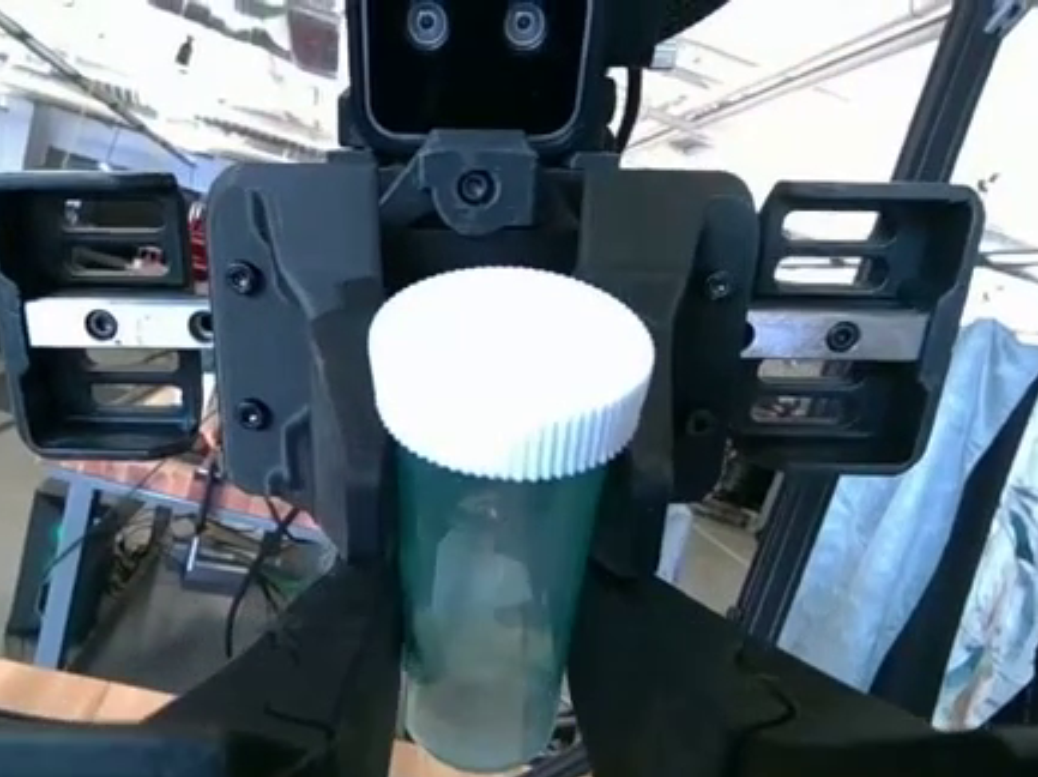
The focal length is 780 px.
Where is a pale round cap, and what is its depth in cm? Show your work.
Position in the image: (509, 351)
Edges: (372, 362), (647, 385)
Span in pixels = sqrt((647 - 372)**2 + (385 - 362)**2) = 276 px
True span ~ 2.8 cm
Depth = focal length * true span / span in pixels = 780 * 2.8 / 276 = 7.9 cm
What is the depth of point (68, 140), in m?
4.88
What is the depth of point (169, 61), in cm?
460.0
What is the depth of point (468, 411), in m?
0.07
